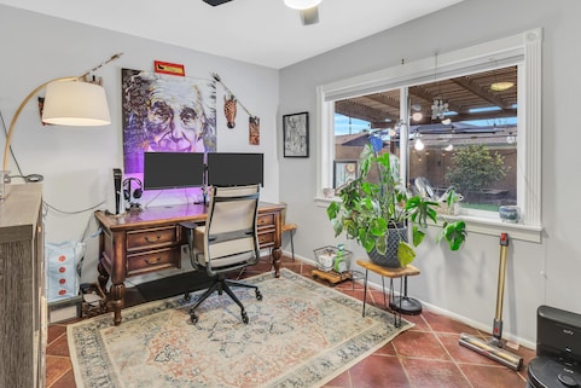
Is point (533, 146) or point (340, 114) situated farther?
point (340, 114)

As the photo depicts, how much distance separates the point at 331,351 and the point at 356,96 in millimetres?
2393

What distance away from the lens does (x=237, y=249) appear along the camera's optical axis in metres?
2.51

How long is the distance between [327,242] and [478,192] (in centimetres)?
156

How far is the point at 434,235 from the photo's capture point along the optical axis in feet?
8.86

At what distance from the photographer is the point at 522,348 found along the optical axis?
7.44 ft

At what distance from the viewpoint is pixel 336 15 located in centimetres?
255

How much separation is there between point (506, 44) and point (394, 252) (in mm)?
1653

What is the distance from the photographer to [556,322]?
1910mm

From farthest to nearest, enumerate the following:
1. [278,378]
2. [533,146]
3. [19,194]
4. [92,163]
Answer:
1. [92,163]
2. [533,146]
3. [278,378]
4. [19,194]

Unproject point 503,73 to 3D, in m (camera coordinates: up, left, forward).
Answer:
(0.91, -1.57, 2.40)

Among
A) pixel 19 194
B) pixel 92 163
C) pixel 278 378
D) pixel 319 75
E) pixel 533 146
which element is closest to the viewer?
pixel 19 194

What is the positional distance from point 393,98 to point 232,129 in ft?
5.83

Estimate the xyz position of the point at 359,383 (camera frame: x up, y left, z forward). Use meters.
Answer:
(-1.07, -0.38, 1.84)

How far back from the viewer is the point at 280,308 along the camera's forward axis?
8.64 feet

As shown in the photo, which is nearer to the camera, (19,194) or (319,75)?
(19,194)

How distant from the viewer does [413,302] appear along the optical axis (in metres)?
2.77

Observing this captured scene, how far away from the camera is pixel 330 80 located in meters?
3.41

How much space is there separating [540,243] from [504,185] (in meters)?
0.46

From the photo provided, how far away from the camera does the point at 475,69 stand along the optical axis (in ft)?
8.00

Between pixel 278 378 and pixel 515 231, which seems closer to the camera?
pixel 278 378

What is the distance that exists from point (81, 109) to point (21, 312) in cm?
195

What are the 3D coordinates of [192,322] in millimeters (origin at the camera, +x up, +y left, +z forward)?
(-972, 761, 2344)
